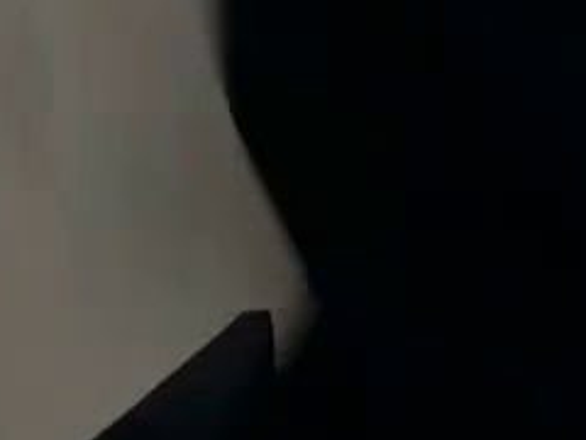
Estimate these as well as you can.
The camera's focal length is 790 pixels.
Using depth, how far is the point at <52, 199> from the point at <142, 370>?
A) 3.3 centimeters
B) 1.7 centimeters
A
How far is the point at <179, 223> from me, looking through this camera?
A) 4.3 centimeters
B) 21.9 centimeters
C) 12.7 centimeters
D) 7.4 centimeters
C
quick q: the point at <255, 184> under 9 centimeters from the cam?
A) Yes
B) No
B
